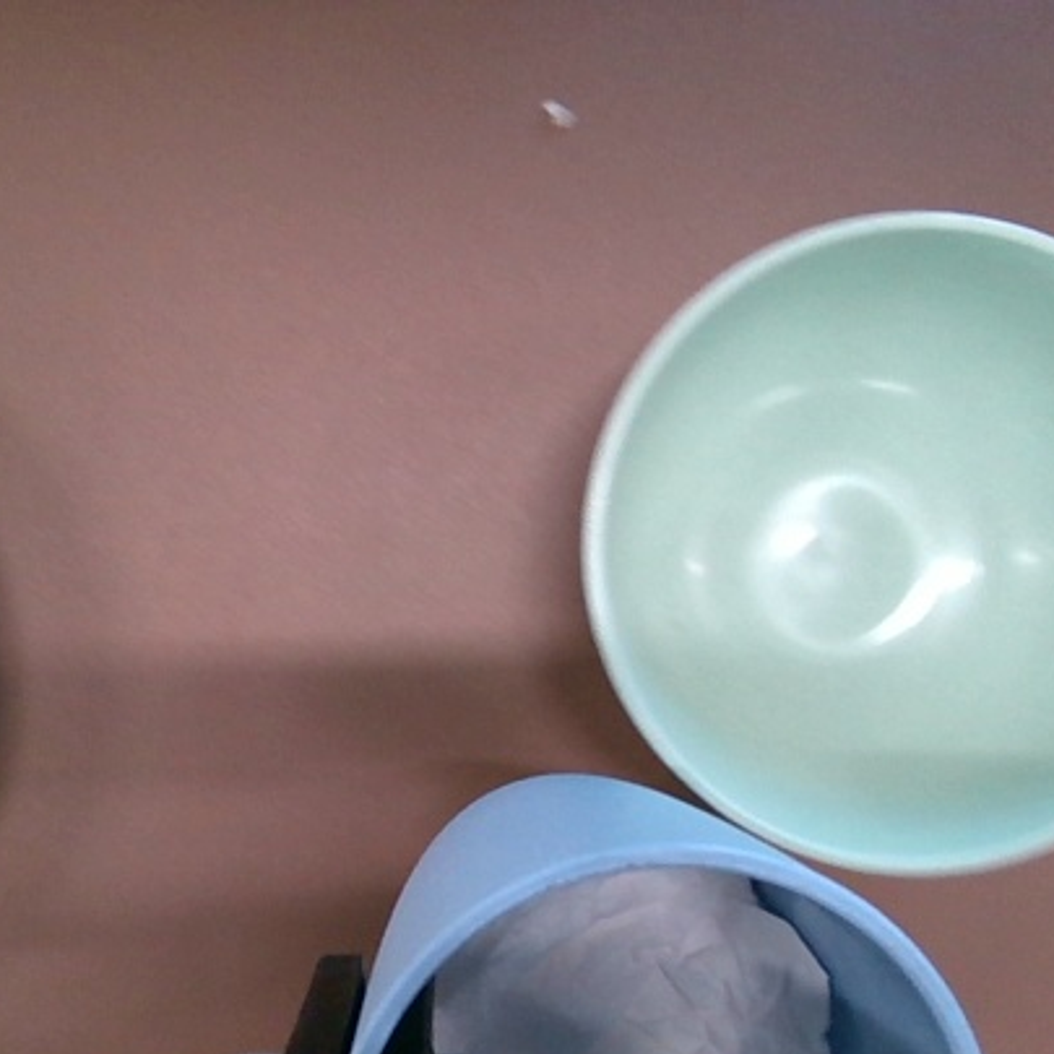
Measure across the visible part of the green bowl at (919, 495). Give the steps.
Actual size ≈ 13.5 cm
Opposite edges: (918, 214), (918, 873)
Size in the image = 873 - 214 = 659 px
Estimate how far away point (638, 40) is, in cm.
25.3
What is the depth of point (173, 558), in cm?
25.9
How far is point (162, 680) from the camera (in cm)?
26.0
